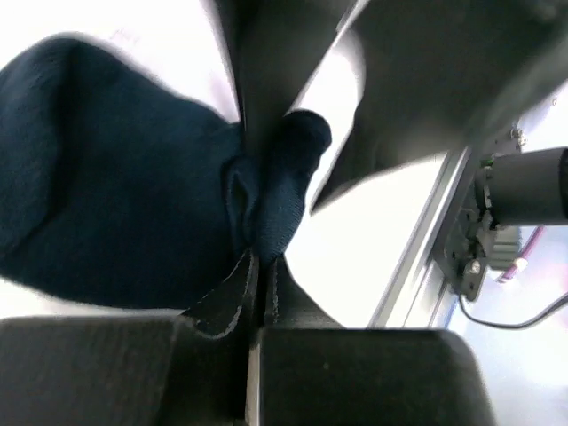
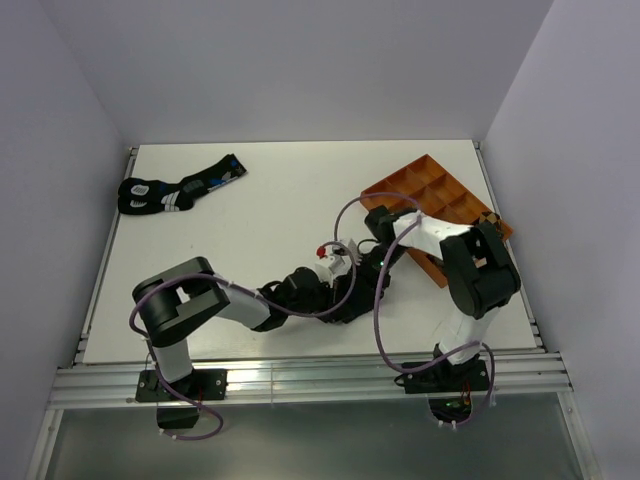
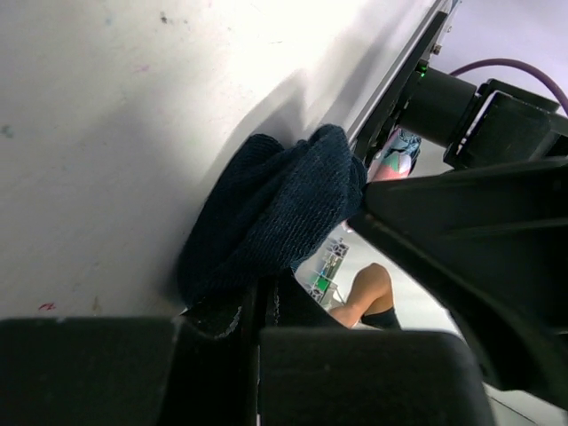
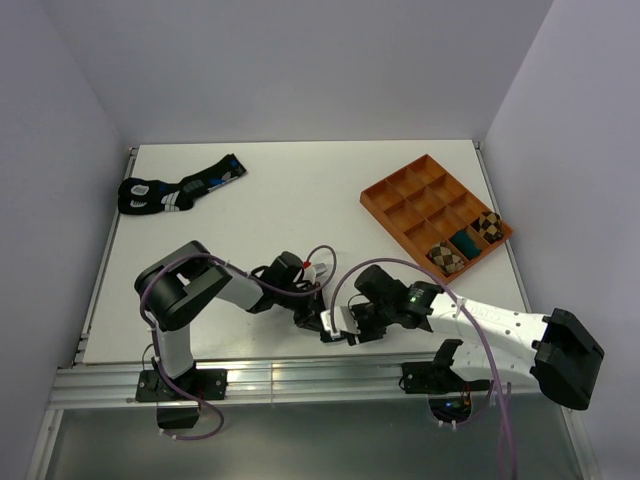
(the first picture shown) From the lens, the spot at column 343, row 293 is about 202 mm away.
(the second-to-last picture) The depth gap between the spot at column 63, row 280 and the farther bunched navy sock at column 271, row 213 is 40 mm.
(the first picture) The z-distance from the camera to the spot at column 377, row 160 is 95 mm.
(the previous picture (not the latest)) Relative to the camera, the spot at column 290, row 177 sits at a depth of 109 mm.
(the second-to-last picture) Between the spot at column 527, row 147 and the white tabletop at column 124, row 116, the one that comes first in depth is the white tabletop at column 124, row 116.
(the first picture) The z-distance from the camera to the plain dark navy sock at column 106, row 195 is 121 mm.
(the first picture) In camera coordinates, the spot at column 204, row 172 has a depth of 141 mm.
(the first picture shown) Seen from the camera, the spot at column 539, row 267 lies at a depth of 427 mm.
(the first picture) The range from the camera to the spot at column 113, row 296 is 121 mm.
